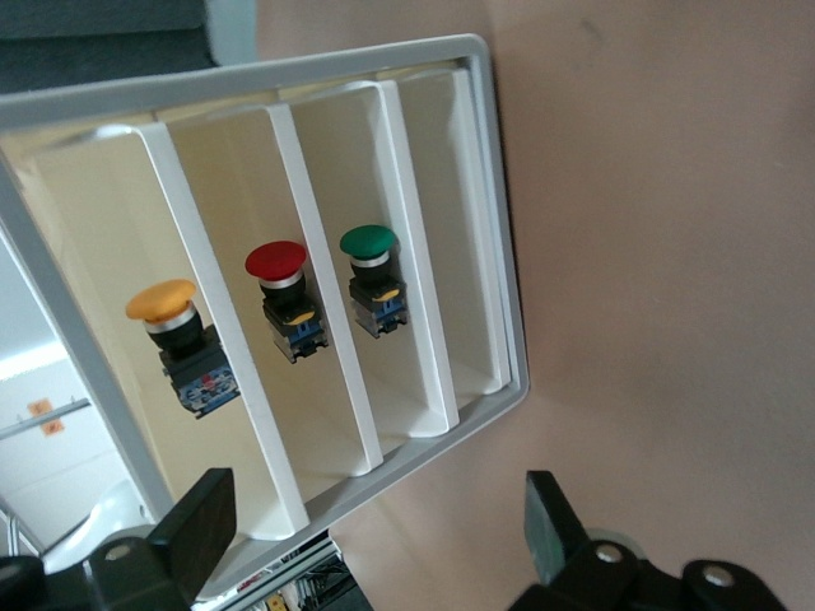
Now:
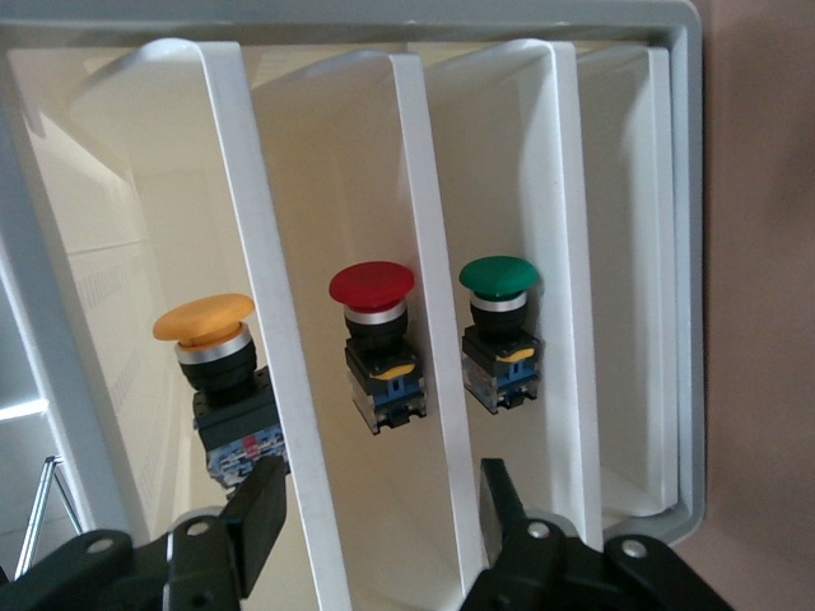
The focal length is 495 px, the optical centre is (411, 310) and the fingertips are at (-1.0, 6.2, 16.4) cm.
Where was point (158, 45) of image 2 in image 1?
[108, 129]
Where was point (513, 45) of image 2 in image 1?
[353, 85]
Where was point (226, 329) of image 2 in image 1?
[179, 306]
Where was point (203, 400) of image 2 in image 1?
[168, 356]
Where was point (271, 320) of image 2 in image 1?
[213, 298]
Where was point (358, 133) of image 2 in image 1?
[250, 147]
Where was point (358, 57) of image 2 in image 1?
[244, 109]
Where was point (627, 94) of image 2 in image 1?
[444, 101]
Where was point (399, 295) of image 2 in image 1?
[296, 266]
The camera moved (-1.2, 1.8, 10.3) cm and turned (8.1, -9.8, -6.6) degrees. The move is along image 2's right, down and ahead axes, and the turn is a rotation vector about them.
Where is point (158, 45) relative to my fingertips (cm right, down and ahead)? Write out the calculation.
In image 1: (108, 129)
Lens distortion: small
Corrected for the turn = (108, 129) rotated by (-8.1, 9.8, 6.6) degrees = (240, 191)
Parallax in y = 191 − 45 = 146 px
Pixels from centre = 191 − 310 = -119 px
Depth = (focal length × move down − pixels from centre × move ahead) / parallax = (495 × 1.8 − (-119) × 10.3) / 146 = (891 − (-1225.7)) / 146 = 2116.7 / 146 = 14.5 cm
Right of the camera ≈ -7.5 cm
Down from the camera ≈ -7.9 cm
From the fingertips = (right, down, depth) − fingertips = (-7.5, -7.9, 14.5) − (-1.0, 6.2, 16.4) = (-6.5, -14.1, -1.9) cm
If I closed now, would that point be between the fingertips? no
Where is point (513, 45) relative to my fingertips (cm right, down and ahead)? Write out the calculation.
In image 1: (353, 85)
Lens distortion: small
Corrected for the turn = (353, 85) rotated by (-8.1, 9.8, 6.6) degrees = (460, 165)
Parallax in y = 165 − 45 = 120 px
Pixels from centre = 165 − 310 = -145 px
Depth = (focal length × move down − pixels from centre × move ahead) / parallax = (495 × 1.8 − (-145) × 10.3) / 120 = (891 − (-1493.5)) / 120 = 2384.5 / 120 = 19.9 cm
Right of the camera = (x − centre x) × depth / focal length = (513 − 411) × 19.9 / 495 = 4.1 cm
Down from the camera = (y − centre y) × depth / focal length = (45 − 310) × 19.9 / 495 = -10.7 cm
From the fingertips = (right, down, depth) − fingertips = (4.1, -10.7, 19.9) − (-1.0, 6.2, 16.4) = (5.1, -16.9, 3.5) cm
If I closed now, would that point be between the fingertips? no
